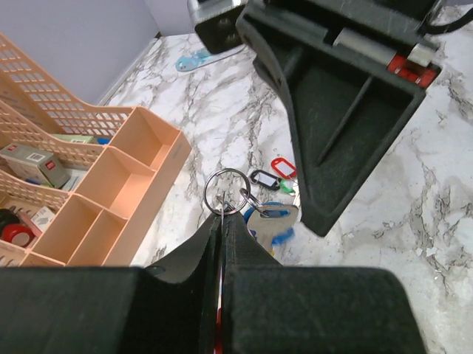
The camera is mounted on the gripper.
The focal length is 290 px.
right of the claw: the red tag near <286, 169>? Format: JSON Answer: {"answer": true}
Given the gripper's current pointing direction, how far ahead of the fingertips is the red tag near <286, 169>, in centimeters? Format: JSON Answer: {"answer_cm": 18.4}
